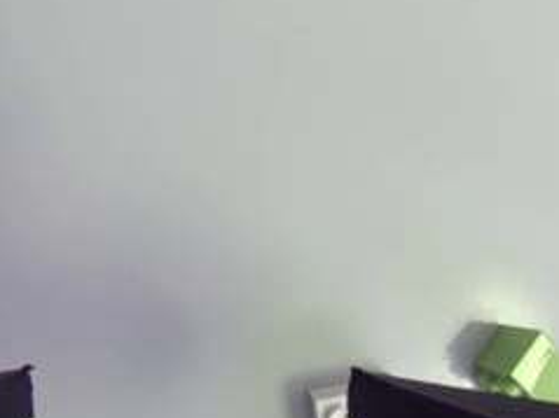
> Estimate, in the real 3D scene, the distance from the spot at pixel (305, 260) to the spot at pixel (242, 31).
Straight line: 9.2 cm.
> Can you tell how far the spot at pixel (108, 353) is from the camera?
The depth is 18.2 cm.
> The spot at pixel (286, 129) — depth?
Around 19.7 cm.
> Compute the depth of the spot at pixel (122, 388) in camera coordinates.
18.0 cm.
